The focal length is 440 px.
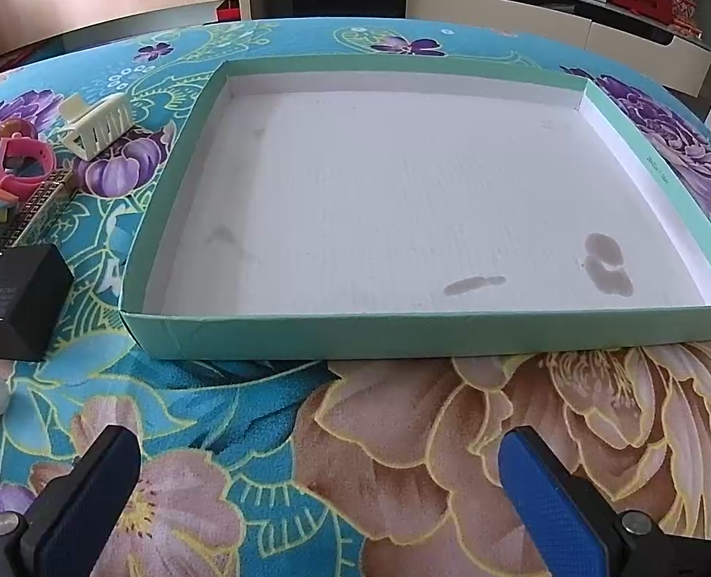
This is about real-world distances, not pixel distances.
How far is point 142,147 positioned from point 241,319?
7.77 inches

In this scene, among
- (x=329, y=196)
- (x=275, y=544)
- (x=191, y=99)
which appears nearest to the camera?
(x=275, y=544)

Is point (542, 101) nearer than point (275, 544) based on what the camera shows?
No

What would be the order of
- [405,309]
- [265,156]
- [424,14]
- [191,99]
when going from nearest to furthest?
[405,309], [265,156], [191,99], [424,14]

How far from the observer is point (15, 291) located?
0.493 ft

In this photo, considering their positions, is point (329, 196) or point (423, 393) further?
point (329, 196)

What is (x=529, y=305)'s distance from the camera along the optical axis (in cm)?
18.7

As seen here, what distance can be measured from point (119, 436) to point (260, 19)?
50.61 inches

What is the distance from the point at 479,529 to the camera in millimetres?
127

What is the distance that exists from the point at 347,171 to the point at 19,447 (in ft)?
0.705

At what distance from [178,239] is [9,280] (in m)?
0.087

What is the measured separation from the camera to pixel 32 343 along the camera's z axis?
6.06 inches

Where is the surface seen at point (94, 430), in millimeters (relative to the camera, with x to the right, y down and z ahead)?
(-99, 54, 141)

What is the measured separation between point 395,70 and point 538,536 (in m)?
0.306

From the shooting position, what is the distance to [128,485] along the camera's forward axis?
92 millimetres

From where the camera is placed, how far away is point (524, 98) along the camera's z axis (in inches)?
12.32

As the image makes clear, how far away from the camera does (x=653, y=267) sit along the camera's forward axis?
0.206 metres

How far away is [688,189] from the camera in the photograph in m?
0.261

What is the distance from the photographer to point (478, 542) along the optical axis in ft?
0.407

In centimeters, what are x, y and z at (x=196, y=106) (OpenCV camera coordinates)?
(-9.5, -11.4, 24.3)

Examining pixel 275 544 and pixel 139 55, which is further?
pixel 139 55

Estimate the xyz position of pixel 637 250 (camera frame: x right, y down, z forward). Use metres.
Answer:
(0.161, -0.023, 0.214)

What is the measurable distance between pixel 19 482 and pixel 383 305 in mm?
169
